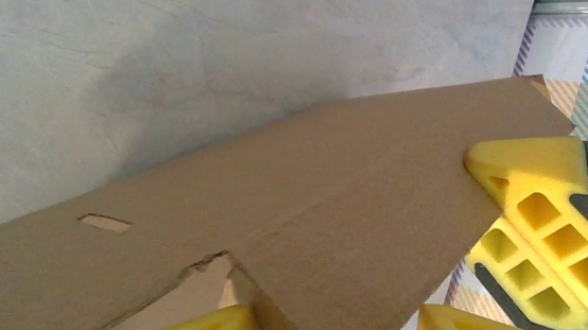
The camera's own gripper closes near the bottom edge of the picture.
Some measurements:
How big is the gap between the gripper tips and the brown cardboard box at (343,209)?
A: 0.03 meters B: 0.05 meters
A
